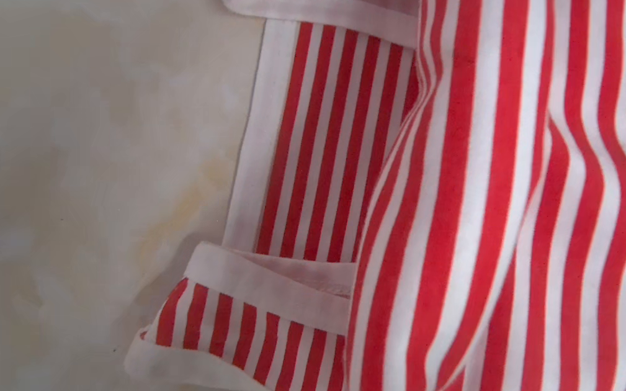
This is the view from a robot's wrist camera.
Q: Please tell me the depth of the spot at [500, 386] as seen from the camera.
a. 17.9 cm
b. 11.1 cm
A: b.
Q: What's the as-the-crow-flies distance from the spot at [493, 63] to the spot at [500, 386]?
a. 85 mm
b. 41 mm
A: a.
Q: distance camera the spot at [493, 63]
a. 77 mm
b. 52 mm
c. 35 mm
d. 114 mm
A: a.
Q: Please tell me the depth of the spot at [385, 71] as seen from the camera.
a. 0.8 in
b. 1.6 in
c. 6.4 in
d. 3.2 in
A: c.
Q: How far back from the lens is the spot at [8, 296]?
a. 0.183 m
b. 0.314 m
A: a.
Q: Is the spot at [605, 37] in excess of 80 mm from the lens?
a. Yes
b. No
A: a.
